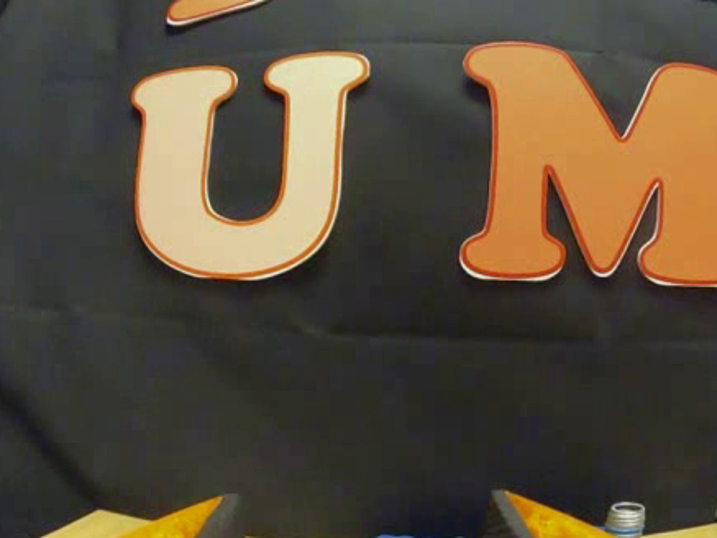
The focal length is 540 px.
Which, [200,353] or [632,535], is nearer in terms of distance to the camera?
[632,535]

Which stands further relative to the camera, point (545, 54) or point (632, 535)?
point (545, 54)

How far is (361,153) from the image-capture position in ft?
1.943

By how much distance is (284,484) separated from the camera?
23.06 inches

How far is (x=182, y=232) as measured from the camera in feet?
1.973

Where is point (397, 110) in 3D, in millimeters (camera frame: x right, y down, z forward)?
(46, -213, 594)

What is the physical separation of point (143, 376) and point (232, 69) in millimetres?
450

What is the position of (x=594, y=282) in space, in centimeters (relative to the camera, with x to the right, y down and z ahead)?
(26.2, 1.6, 54.0)

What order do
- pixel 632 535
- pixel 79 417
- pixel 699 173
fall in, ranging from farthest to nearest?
pixel 79 417 → pixel 699 173 → pixel 632 535

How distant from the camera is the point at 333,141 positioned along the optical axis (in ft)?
1.957

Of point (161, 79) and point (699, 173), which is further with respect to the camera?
point (161, 79)

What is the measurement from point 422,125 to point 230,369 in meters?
0.395

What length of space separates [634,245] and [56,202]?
0.714m

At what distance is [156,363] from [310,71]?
1.462 ft

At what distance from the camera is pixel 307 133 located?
1.963 ft

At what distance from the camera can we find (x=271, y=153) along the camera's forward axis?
60.6cm

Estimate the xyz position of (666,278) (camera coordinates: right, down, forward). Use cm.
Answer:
(34.5, 0.9, 51.5)

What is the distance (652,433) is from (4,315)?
2.744 ft

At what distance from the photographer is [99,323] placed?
595 mm

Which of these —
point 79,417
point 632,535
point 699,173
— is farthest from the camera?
point 79,417

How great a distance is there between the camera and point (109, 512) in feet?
1.970

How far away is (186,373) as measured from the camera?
593 mm

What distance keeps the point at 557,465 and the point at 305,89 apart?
1.920ft
